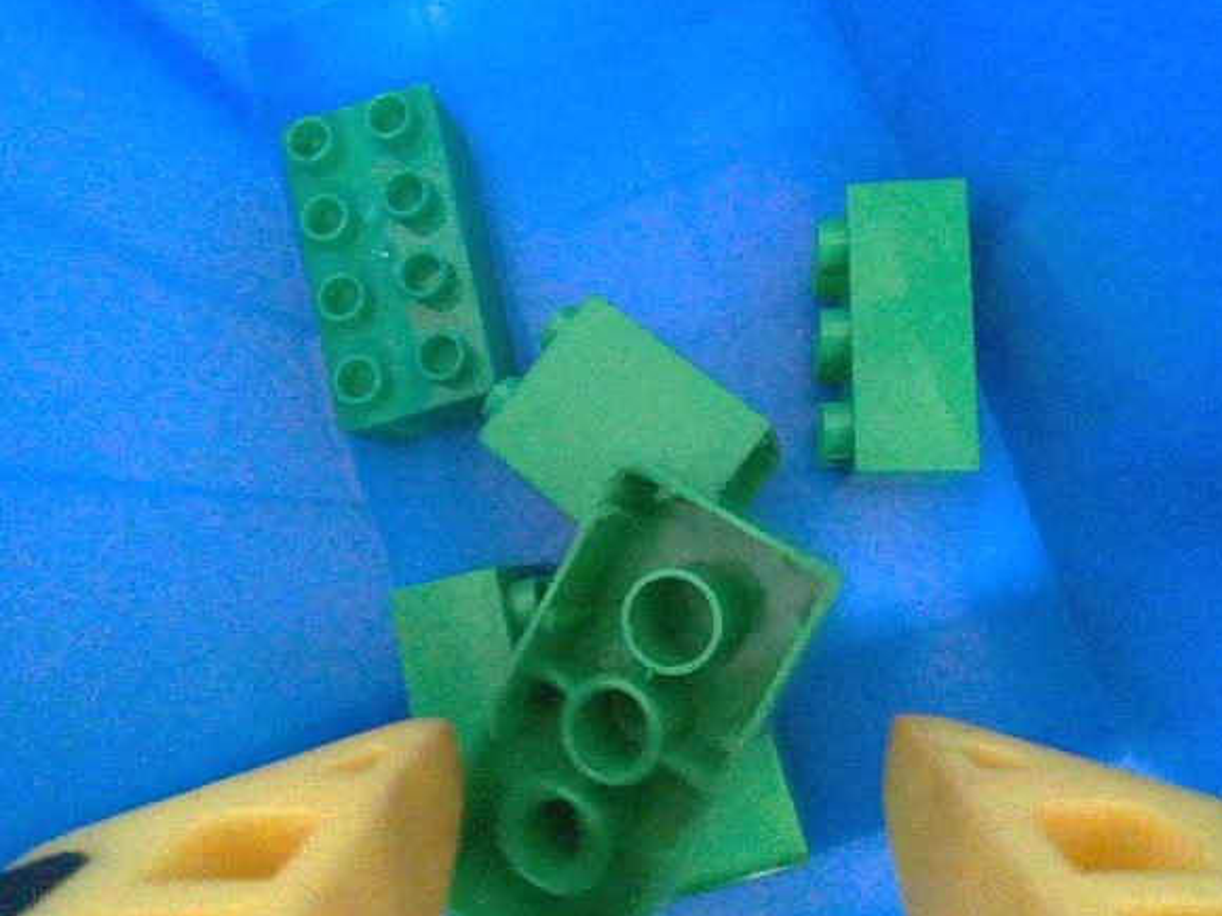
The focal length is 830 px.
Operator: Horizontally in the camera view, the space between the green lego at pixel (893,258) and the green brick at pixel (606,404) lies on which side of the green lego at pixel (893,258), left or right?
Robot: left
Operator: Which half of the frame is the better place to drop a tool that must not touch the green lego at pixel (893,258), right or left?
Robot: left
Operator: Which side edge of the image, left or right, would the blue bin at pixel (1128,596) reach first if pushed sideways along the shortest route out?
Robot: right
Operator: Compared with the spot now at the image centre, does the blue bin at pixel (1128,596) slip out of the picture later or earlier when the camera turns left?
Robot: earlier
